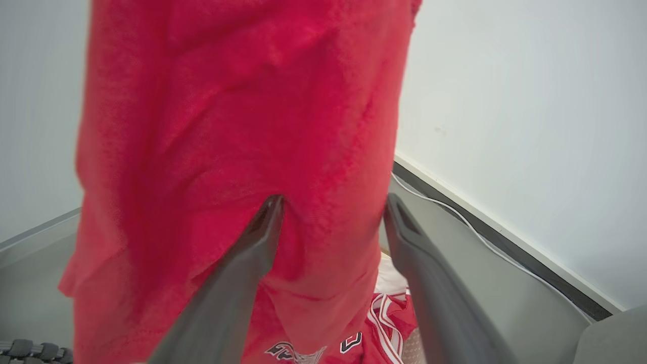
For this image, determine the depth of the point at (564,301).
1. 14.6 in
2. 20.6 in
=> 2.
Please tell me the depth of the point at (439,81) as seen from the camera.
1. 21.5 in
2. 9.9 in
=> 1.
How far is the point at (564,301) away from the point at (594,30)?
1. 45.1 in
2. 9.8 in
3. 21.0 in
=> 3.
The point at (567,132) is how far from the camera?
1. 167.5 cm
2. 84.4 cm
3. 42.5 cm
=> 3.
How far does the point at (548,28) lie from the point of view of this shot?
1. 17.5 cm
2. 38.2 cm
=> 2.
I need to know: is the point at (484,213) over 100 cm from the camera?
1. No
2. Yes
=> 1.
